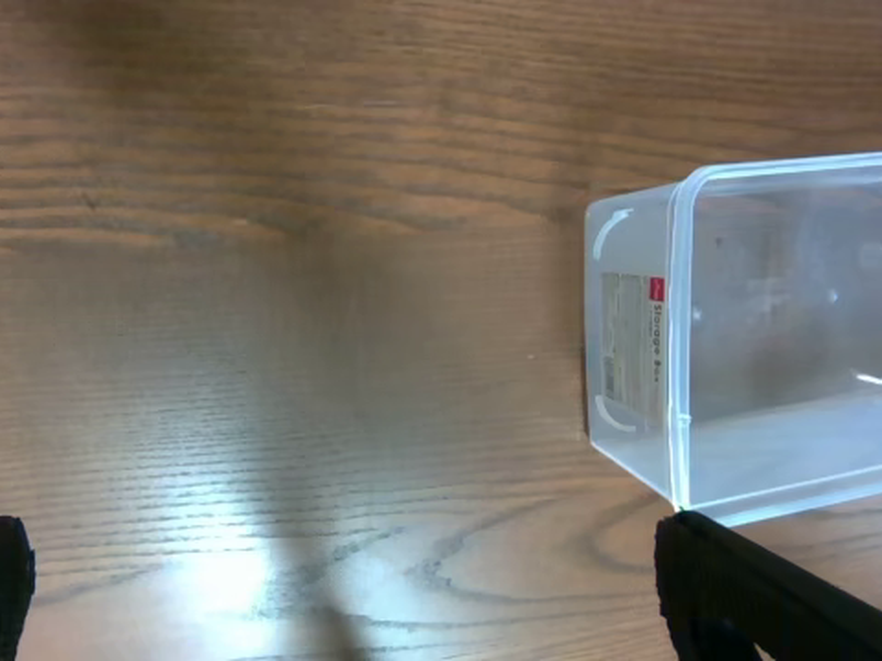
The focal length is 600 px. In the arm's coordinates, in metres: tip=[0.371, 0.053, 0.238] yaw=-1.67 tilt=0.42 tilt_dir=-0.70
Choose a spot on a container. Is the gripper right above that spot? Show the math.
Container: pixel (770, 265)
Where the gripper would land: (256, 343)
Gap right in the image ≈ 0.353 m
Gap up in the image ≈ 0.049 m
Image right, in the arm's axes = (cos(yaw), sin(yaw)) = (cos(-1.67), sin(-1.67)) = (-0.099, -0.995)
Image up, in the arm's axes = (-sin(yaw), cos(yaw)) = (0.995, -0.099)
Move = gap right * image right + gap up * image up = 0.353 * (-0.099, -0.995) + 0.049 * (0.995, -0.099) = (0.014, -0.356) m
Goal = tip + move = (0.371, 0.053) + (0.014, -0.356) = (0.385, -0.303) m
Distance to move = sqrt(0.014^2 + (-0.356)^2) = 0.356 m
Lined up (within 0.02 m)? 0.356 >= 0.02, so no
